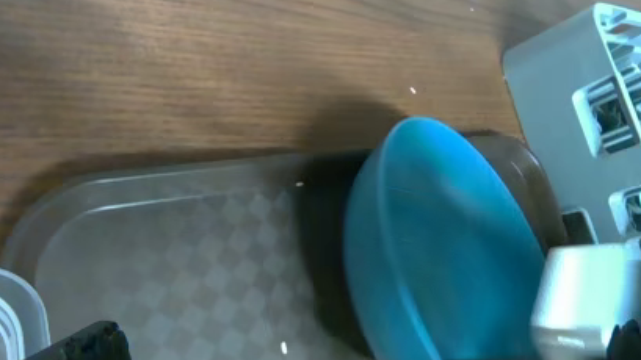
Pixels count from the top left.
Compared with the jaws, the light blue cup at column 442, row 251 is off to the right.
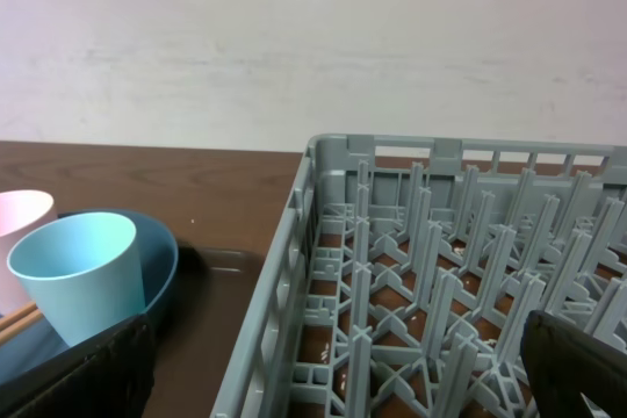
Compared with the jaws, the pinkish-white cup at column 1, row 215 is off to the left.
